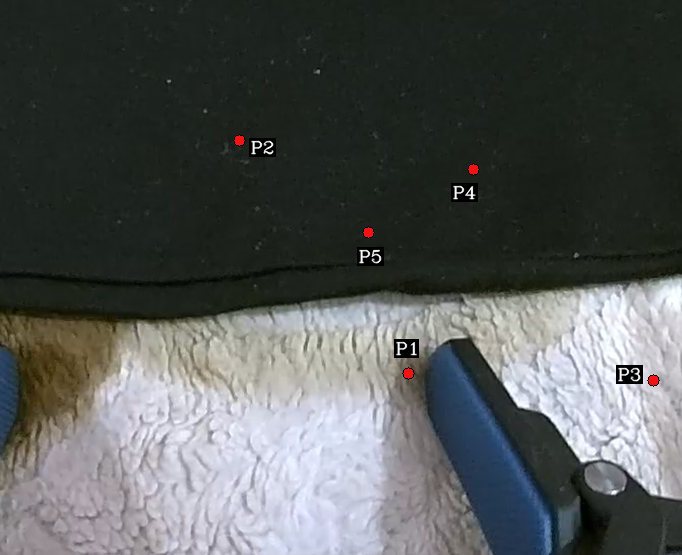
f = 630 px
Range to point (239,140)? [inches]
5.5

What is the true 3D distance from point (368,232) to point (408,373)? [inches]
1.2

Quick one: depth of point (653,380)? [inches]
4.8

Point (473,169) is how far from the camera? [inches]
5.6

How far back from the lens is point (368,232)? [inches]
5.2

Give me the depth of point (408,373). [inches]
4.7

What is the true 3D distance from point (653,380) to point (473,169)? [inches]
2.5

